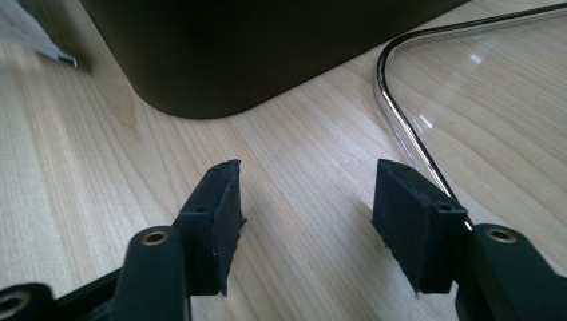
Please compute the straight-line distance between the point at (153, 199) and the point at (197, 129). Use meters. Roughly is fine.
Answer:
0.04 m
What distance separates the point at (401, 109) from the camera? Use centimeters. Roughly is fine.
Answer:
13 cm
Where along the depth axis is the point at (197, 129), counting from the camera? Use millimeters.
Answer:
129 mm
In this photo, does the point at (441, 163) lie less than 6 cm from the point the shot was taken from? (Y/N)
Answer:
N
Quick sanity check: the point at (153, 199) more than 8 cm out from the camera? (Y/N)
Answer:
Y
